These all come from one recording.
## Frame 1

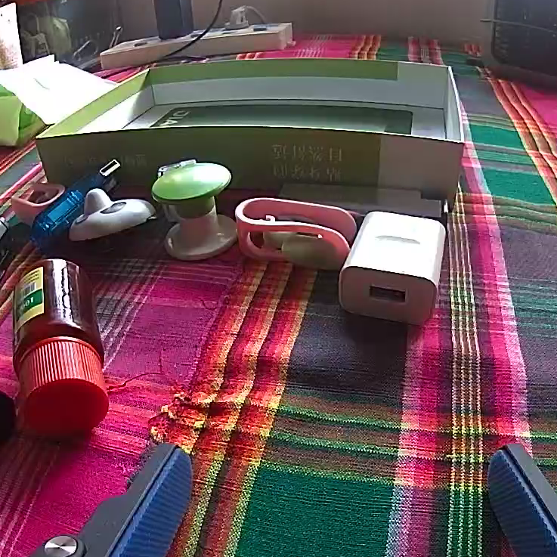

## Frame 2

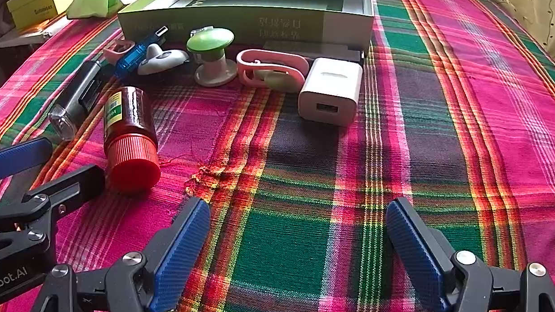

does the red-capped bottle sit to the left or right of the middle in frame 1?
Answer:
left
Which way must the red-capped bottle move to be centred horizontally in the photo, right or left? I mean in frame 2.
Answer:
right
